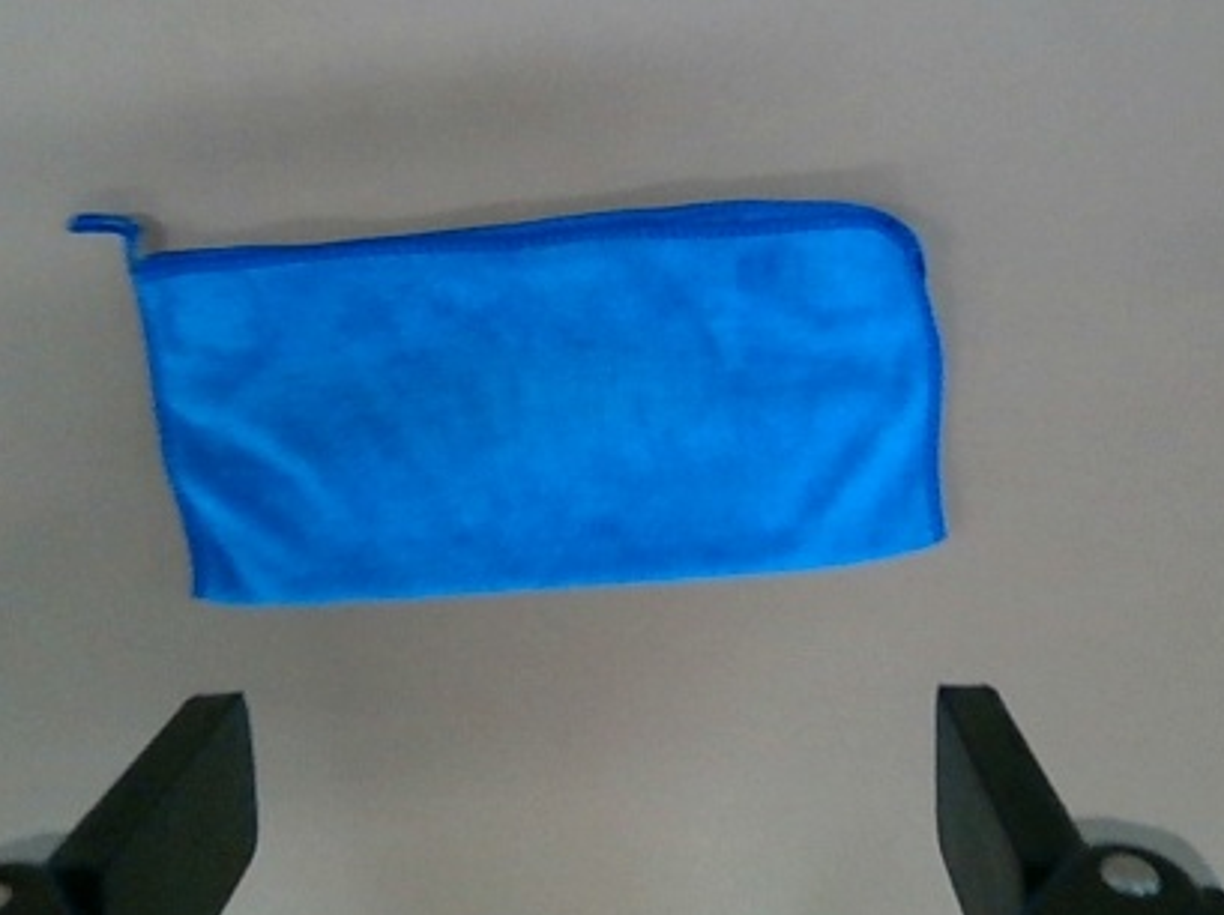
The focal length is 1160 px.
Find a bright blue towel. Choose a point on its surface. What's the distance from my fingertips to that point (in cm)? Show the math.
Where the fingertips would meet: pixel (595, 710), depth ≈ 16.4 cm
Bright blue towel: pixel (635, 396), depth ≈ 44.0 cm
Forward = object depth − fingertip depth = 44.0 − 16.4 = 27.6 cm
Right of the fingertips ≈ -0.3 cm
Down from the fingertips ≈ -1.9 cm
Straight-line distance = √(forward² + right² + down²) = √(27.6² + (-0.3)² + (-1.9)²) = 27.7 cm
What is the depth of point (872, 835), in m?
0.503
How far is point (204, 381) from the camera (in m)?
0.436
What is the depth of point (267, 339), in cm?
43.2
